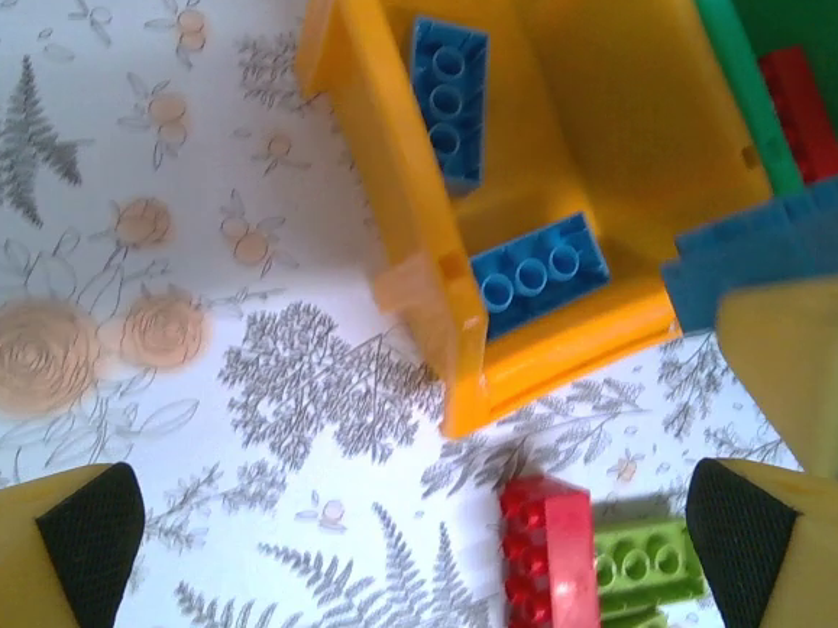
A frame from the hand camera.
1. Which side of the gripper, right or left, faces away from the blue brick seen at (544, 269) in the camera image?
left
2. If the orange-yellow plastic bin seen at (615, 122) slid sideways at a constant speed, which way, left or right, would get it out of the photo sooner?
right
